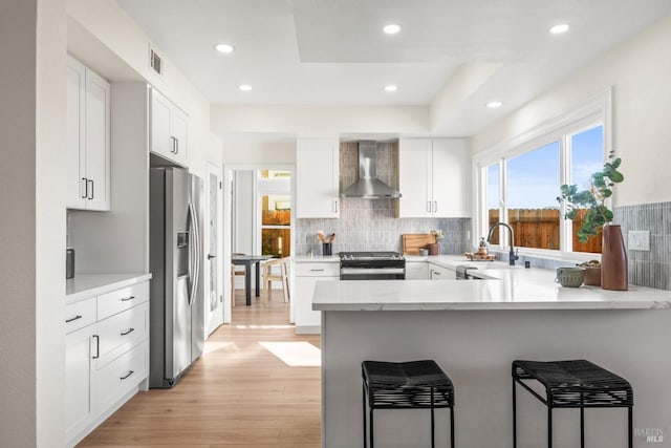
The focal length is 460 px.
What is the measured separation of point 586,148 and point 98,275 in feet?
11.7

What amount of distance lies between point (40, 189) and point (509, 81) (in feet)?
9.93

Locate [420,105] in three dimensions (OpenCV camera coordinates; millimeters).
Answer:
(957, -1327, 5195)

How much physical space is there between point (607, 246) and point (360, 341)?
1.31m

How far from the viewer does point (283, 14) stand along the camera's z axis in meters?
3.01

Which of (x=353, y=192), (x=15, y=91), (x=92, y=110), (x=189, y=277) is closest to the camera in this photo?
(x=15, y=91)

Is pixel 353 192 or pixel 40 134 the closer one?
pixel 40 134

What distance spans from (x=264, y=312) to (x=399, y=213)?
2.37 metres

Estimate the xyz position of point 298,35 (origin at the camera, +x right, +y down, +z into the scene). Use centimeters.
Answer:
(-20, -103, 253)

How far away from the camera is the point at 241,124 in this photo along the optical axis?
16.9 feet

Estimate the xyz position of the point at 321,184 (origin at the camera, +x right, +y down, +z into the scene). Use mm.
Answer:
(-165, -465, 5414)

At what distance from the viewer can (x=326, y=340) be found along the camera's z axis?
2.18 metres

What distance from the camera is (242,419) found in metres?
2.91

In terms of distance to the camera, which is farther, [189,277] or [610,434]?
[189,277]

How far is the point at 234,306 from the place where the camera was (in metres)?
6.83

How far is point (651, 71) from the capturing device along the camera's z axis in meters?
2.45

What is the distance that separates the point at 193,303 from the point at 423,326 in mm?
2347

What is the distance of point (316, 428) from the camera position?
9.05 ft

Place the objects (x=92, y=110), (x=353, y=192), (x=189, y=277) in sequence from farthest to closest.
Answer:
(x=353, y=192), (x=189, y=277), (x=92, y=110)

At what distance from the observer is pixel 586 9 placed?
2.24 m

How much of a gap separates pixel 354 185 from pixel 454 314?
341 centimetres

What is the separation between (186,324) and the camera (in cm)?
375

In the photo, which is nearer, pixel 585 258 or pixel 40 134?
pixel 40 134
